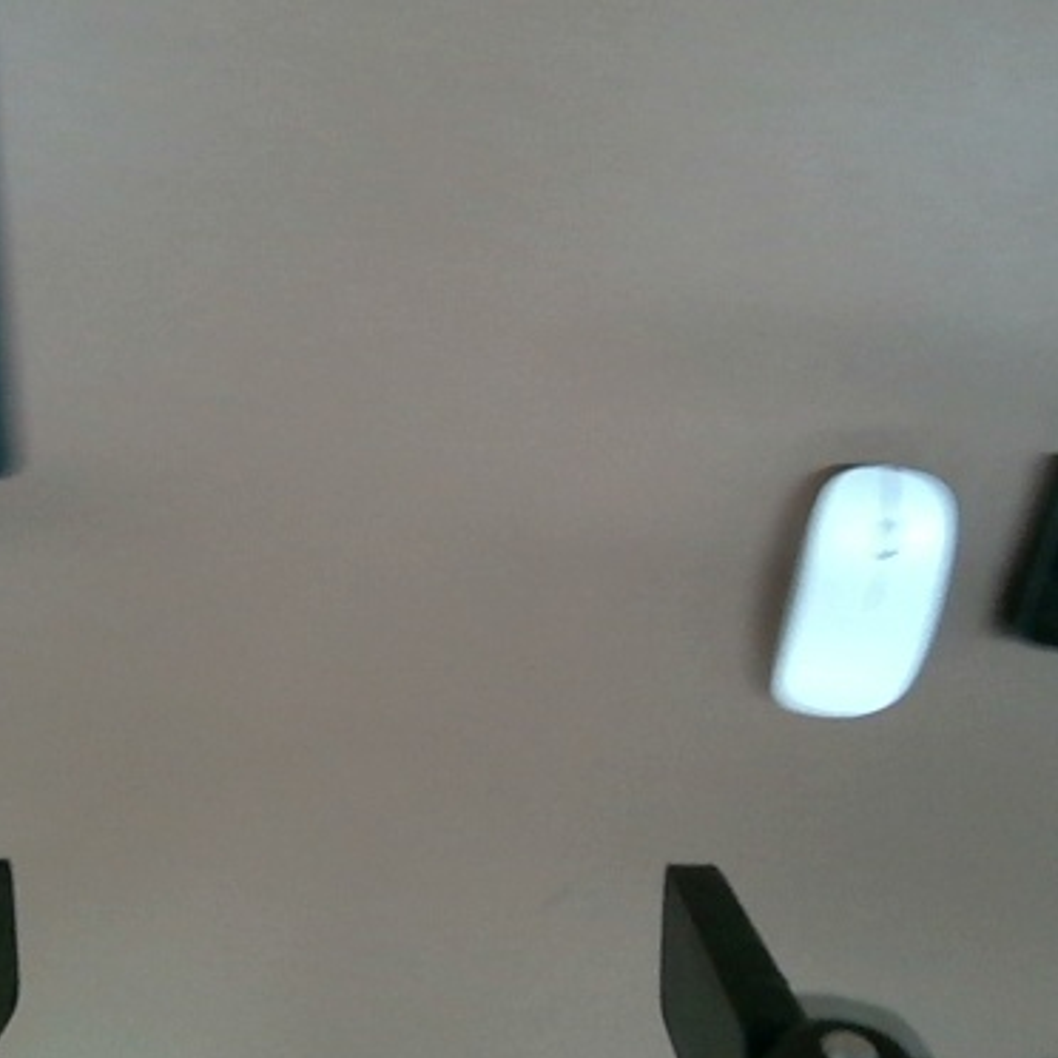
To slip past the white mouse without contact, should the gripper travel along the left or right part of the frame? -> left
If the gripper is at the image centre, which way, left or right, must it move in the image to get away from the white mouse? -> left
